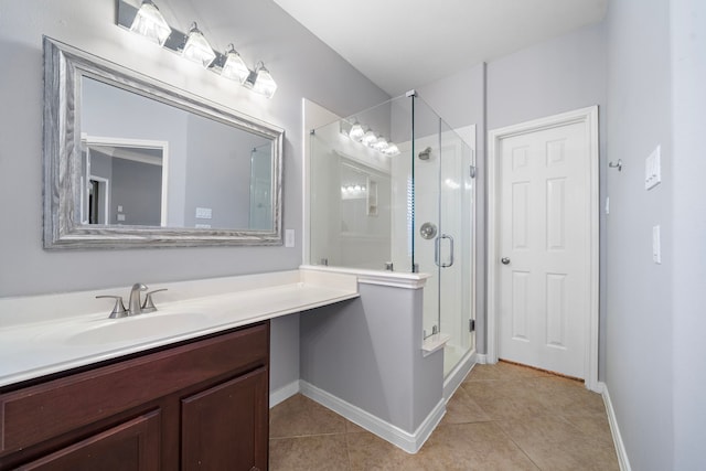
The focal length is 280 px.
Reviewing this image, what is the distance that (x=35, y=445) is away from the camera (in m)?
0.67

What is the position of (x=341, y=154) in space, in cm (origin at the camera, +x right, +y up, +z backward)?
(-10, 66, -227)

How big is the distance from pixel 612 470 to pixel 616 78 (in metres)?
2.09

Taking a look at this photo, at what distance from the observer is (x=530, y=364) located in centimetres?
238

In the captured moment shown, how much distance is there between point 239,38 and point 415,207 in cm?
152

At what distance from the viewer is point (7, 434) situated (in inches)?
24.6

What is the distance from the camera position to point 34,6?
3.39 feet

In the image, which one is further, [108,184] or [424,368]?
[424,368]

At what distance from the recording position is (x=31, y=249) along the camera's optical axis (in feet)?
3.38

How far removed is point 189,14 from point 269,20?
563mm

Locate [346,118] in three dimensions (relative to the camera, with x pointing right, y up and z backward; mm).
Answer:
(-52, 999, -2359)

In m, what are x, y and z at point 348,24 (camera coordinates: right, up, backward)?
(-0.04, 1.57, -2.06)

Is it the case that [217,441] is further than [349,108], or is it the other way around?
[349,108]

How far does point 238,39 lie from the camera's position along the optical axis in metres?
1.66

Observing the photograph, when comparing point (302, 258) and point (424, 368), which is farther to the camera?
point (302, 258)

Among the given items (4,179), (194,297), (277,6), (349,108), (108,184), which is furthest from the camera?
(349,108)

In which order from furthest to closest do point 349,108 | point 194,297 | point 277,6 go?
point 349,108
point 277,6
point 194,297

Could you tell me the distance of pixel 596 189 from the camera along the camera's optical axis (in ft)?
6.72

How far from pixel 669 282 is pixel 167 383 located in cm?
155

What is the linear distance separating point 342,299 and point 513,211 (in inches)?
72.3

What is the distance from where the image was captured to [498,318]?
2.53 m

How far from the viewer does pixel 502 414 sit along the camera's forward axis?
1.76m

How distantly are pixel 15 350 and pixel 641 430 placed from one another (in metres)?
2.15
